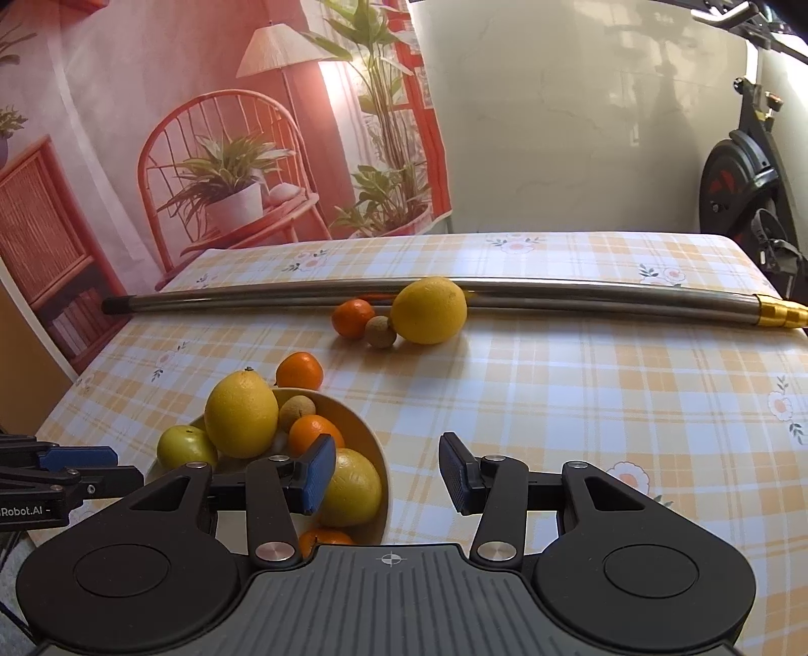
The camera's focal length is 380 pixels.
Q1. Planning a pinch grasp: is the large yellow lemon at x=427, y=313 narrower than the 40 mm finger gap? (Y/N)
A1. N

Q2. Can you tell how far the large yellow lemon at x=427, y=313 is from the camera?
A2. 293 mm

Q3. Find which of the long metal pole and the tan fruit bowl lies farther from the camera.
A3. the long metal pole

